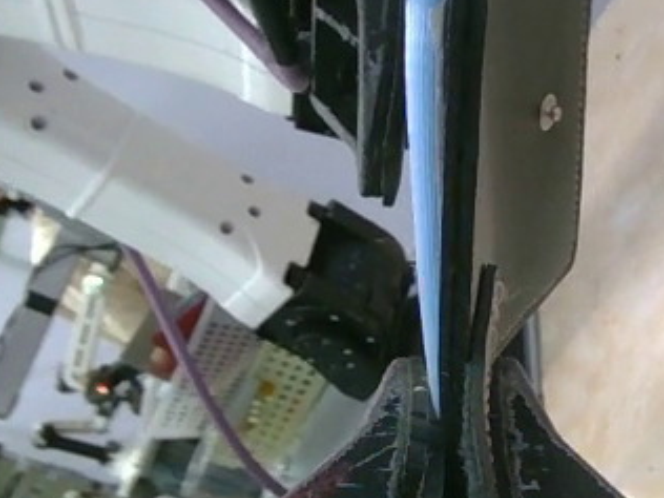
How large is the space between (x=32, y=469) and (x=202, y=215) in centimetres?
315.8

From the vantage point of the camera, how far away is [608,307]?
0.462m

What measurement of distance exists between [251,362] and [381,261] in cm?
48.6

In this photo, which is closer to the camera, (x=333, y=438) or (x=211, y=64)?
(x=211, y=64)

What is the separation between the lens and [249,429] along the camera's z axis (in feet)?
3.340

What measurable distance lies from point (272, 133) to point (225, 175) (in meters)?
0.339

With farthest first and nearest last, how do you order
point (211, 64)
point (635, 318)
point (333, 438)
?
1. point (333, 438)
2. point (635, 318)
3. point (211, 64)

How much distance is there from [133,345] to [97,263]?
0.134 metres

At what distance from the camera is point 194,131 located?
0.851 m

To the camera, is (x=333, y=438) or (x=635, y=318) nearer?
(x=635, y=318)

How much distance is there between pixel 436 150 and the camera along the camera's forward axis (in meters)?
0.107

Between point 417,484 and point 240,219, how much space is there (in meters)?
0.411

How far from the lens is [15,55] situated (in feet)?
1.520

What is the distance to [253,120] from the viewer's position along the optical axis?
0.833m

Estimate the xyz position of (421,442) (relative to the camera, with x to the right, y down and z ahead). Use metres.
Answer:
(0.010, 0.022, 0.104)

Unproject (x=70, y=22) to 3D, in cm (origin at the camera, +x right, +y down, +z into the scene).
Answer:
(-10.3, -9.2, 39.0)

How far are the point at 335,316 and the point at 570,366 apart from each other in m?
0.130

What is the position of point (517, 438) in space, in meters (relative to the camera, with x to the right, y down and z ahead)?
(0.021, 0.022, 0.102)

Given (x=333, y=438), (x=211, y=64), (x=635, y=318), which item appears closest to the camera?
(x=211, y=64)

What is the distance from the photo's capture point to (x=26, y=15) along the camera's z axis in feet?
1.292

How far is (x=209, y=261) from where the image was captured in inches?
19.59

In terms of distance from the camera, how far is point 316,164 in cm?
85.2
